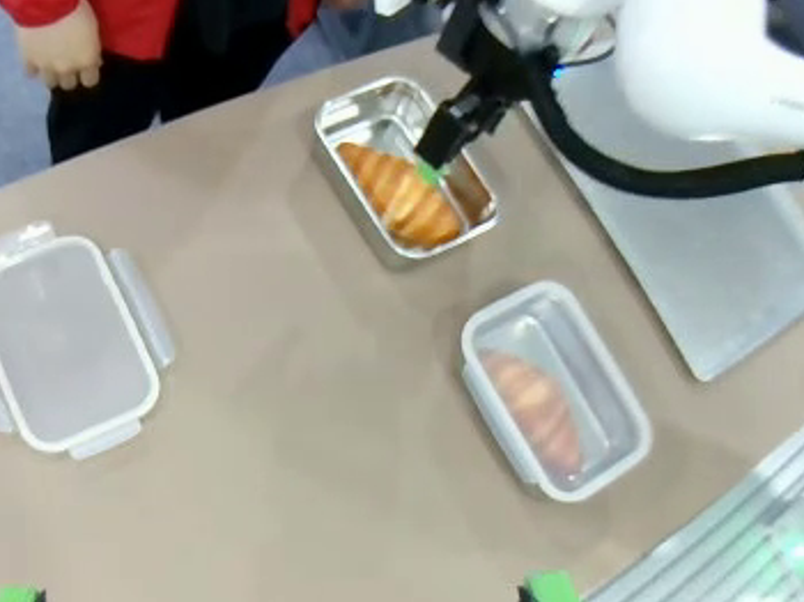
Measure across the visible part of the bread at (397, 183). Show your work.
True size ≈ 11.0 cm
Endpoints: (376, 150), (437, 245)
Size in the image = √((437 - 376)² + (245 - 150)²) = 113 px
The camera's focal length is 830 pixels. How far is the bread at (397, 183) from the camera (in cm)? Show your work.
Depth = focal length · true size / size in the image = 830 · 11.0 / 113 = 80.8 cm
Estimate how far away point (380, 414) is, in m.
0.754
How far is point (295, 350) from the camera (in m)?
0.759
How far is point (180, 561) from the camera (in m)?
0.689
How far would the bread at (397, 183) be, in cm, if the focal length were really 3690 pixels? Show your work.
Depth = focal length · true size / size in the image = 3690 · 11.0 / 113 = 359.2 cm
